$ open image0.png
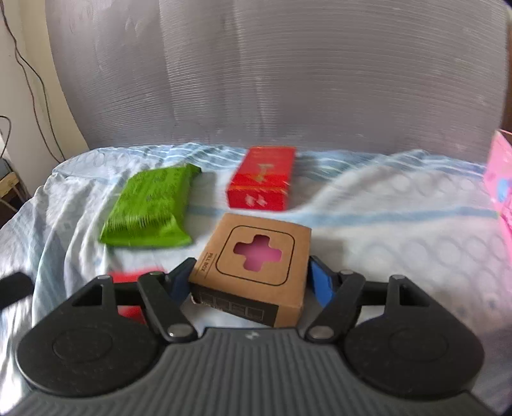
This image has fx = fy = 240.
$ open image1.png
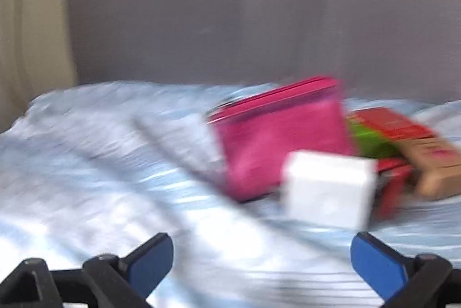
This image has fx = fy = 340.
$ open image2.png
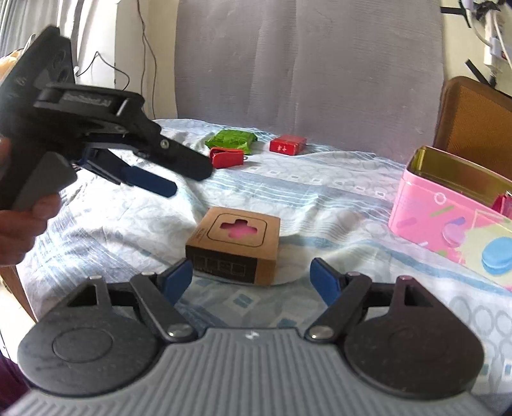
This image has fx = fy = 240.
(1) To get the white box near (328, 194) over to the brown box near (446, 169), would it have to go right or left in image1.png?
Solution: Right.
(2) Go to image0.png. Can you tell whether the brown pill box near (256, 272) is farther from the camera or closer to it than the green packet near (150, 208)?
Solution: Closer.
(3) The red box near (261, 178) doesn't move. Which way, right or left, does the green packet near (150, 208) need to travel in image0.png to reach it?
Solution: Right.
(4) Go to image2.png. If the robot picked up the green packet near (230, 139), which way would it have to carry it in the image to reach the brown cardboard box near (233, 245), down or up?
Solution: Down.
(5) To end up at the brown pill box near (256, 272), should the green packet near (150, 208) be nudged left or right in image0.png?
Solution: Right.
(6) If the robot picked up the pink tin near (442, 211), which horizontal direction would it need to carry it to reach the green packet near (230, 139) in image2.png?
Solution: Left.
